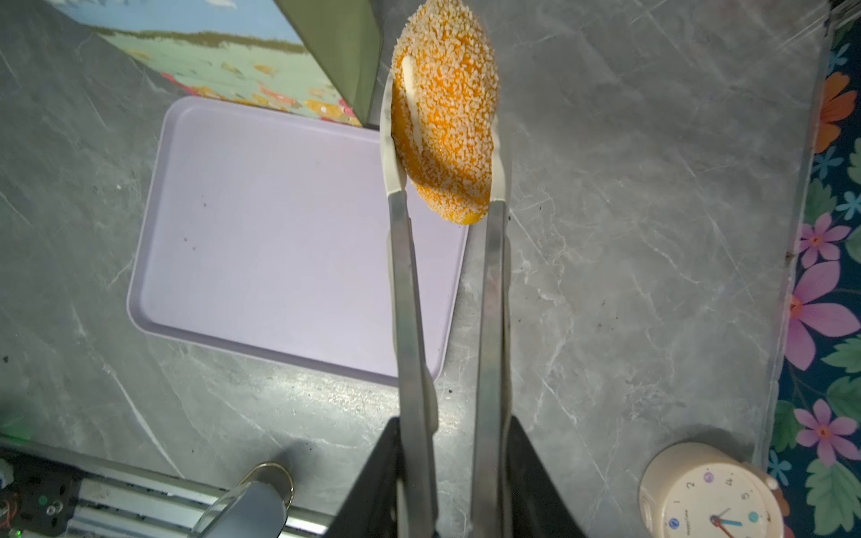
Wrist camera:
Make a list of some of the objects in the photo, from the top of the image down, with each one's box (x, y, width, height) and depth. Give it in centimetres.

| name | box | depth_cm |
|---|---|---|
| painted box | [48, 0, 334, 126] | 24.0 |
| light purple tray | [127, 97, 339, 286] | 36.3 |
| white alarm clock | [639, 443, 144, 95] | 31.1 |

